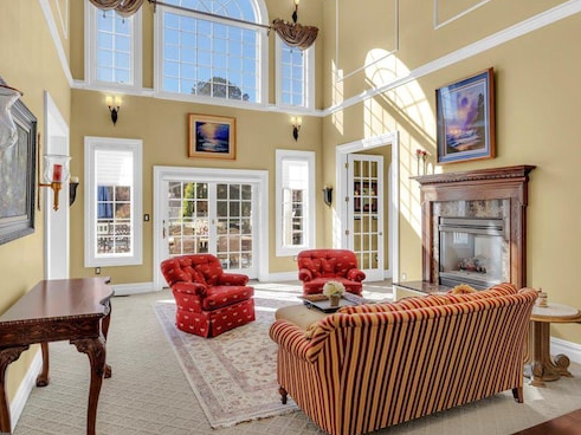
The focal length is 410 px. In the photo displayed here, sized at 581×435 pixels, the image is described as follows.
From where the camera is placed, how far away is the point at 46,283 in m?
3.44

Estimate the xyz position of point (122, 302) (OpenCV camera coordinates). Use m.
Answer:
(-2.61, 1.31, 6.52)

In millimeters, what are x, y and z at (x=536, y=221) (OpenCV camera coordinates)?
(2584, 41, 4200)

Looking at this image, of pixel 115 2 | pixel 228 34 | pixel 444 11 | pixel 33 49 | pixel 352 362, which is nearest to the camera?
pixel 352 362

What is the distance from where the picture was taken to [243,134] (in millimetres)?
7824

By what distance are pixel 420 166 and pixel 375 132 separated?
1.29m

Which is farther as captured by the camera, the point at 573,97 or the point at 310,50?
the point at 310,50

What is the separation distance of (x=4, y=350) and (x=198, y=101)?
6.06 meters

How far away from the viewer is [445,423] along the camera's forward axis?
9.09 ft

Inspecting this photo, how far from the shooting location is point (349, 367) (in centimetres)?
227

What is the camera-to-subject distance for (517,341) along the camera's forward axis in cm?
291

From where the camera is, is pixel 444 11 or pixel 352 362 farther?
pixel 444 11

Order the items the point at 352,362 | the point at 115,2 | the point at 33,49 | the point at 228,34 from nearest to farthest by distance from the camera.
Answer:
the point at 352,362, the point at 33,49, the point at 115,2, the point at 228,34

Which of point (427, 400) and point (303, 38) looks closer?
point (427, 400)

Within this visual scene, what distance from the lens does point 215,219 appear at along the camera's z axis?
774 cm

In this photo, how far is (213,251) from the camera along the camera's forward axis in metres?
7.73

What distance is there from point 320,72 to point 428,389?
708cm

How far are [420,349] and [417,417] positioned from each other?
2.02 feet

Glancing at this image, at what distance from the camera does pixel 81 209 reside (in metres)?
6.78

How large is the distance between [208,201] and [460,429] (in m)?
5.89

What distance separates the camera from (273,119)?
8059mm

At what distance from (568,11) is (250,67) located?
18.2 feet

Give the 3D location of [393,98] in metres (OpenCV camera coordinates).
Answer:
(1.62, -1.87, 6.32)
